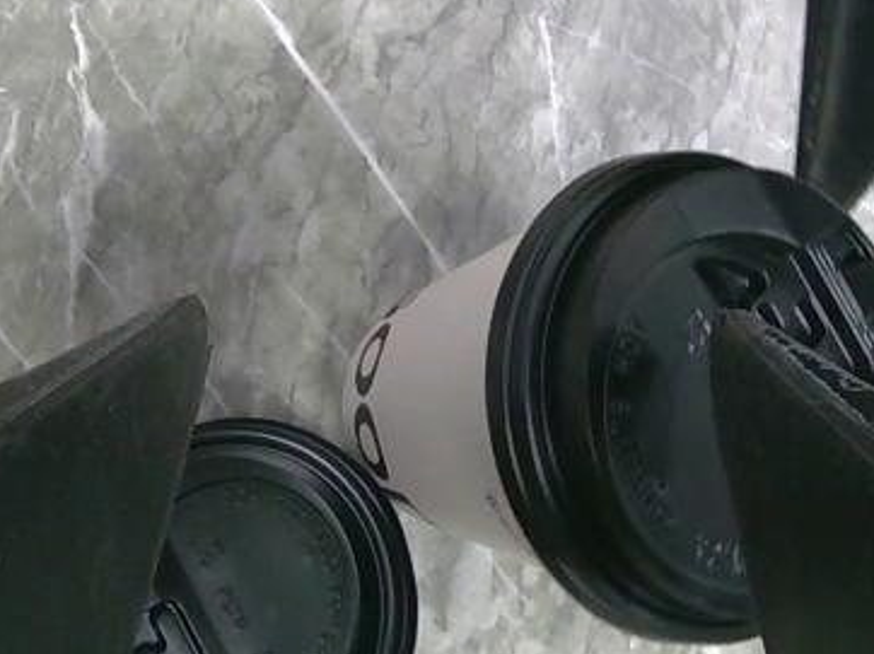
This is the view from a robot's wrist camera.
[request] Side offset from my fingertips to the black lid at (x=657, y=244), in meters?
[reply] Right by 0.034m.
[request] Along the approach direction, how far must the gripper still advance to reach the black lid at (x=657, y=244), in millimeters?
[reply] Approximately 17mm.
